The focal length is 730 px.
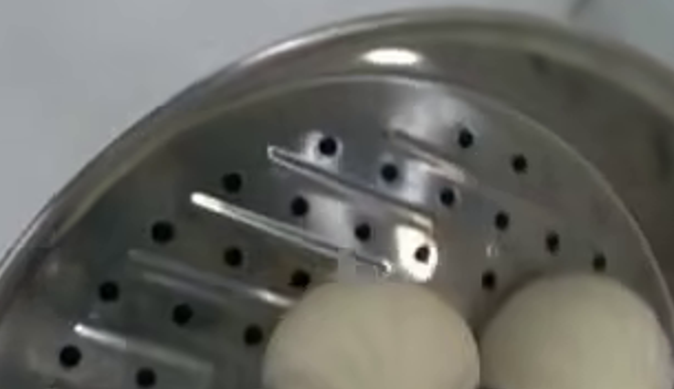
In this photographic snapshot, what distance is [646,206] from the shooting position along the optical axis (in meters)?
0.280

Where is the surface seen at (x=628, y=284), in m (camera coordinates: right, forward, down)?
(0.118, 0.291, 0.036)

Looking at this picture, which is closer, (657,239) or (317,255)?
(317,255)

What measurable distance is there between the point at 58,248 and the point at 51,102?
169mm

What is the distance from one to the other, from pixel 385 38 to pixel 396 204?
8.8 cm

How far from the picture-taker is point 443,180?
267 mm

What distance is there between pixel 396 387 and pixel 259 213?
75 millimetres

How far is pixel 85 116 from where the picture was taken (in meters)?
0.371

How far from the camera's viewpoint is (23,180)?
0.361m

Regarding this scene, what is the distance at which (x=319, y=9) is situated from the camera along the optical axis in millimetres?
412

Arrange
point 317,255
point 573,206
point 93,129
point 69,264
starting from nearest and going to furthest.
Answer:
point 69,264 → point 317,255 → point 573,206 → point 93,129

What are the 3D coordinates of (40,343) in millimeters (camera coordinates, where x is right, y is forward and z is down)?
(-89, 218, 45)

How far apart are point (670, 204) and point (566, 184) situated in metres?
0.038

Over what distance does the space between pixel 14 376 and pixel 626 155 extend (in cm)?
22.0

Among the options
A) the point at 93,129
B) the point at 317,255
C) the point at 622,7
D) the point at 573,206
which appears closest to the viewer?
the point at 317,255

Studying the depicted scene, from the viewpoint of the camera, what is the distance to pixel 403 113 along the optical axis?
0.856ft

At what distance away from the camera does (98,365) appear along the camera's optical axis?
225 mm

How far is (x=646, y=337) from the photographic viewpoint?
0.794 feet

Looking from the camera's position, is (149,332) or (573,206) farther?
(573,206)

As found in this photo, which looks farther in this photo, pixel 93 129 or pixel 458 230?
pixel 93 129

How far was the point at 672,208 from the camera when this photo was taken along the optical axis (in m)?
0.271

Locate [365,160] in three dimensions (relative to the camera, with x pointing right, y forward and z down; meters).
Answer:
(0.010, 0.256, -0.012)

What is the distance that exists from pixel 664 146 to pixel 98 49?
0.888 ft
